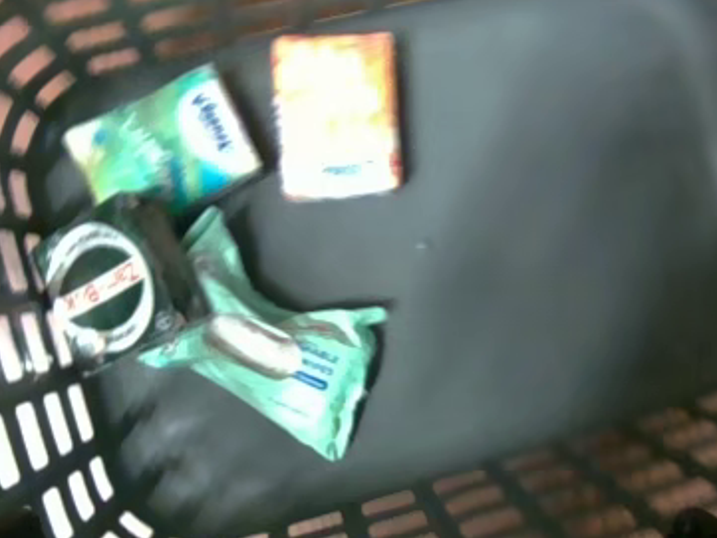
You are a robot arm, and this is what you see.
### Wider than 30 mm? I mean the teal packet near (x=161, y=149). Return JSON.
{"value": true}

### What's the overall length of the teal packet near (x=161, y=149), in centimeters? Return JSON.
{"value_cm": 7.5}

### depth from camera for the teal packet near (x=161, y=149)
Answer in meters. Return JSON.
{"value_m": 0.291}

